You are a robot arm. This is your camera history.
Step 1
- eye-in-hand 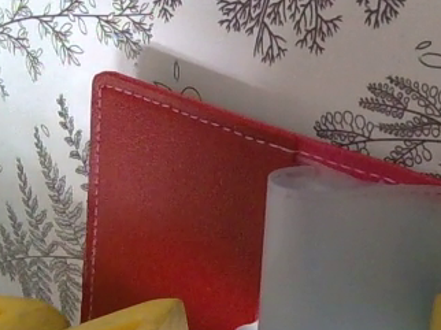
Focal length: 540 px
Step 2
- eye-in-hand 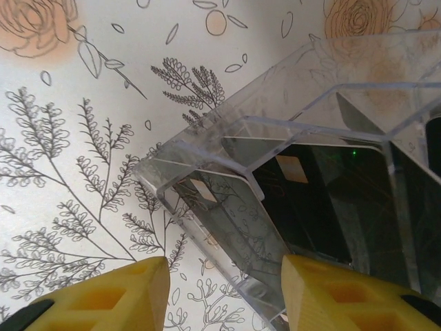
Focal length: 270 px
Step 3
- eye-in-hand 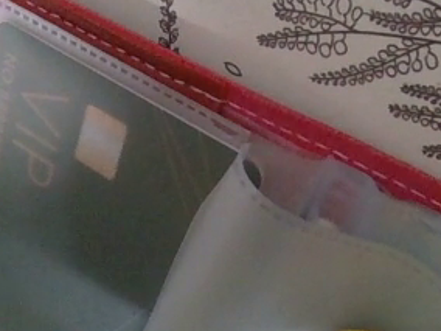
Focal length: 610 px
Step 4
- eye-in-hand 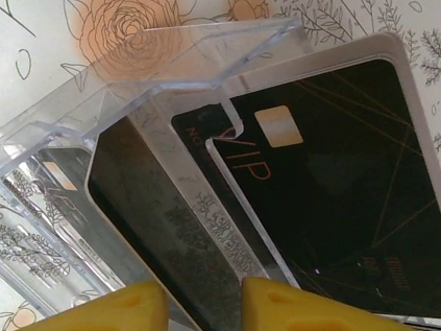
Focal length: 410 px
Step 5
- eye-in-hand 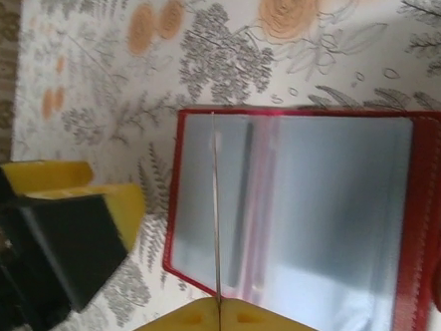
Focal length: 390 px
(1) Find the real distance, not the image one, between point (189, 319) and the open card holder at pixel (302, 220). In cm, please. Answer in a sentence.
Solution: The open card holder at pixel (302, 220) lies at a distance from point (189, 319) of about 11.0 centimetres.
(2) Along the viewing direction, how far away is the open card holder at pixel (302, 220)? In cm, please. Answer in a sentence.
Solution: By my estimate, the open card holder at pixel (302, 220) is 18.1 centimetres from the camera.
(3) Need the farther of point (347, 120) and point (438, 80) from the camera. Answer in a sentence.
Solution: Given point (347, 120) and point (438, 80), the farther one from the lens is point (347, 120).
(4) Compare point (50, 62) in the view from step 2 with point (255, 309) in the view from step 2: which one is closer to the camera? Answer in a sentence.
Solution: From the camera's viewpoint, the closer of point (50, 62) in the view from step 2 and point (255, 309) in the view from step 2 is point (50, 62) in the view from step 2.
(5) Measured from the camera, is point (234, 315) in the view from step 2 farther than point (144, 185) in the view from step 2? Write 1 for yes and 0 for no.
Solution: 1
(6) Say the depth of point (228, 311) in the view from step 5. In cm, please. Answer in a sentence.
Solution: The z-distance from the camera to point (228, 311) in the view from step 5 is 8.1 centimetres.
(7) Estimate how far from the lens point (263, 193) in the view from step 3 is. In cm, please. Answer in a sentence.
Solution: The camera is separated from point (263, 193) in the view from step 3 by 8.6 centimetres.
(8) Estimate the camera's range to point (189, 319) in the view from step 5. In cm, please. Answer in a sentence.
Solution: Point (189, 319) in the view from step 5 has a depth from the camera of 8.0 centimetres.
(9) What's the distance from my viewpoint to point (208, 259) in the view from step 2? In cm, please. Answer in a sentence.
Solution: Measured from the camera, point (208, 259) in the view from step 2 is 14.7 centimetres away.
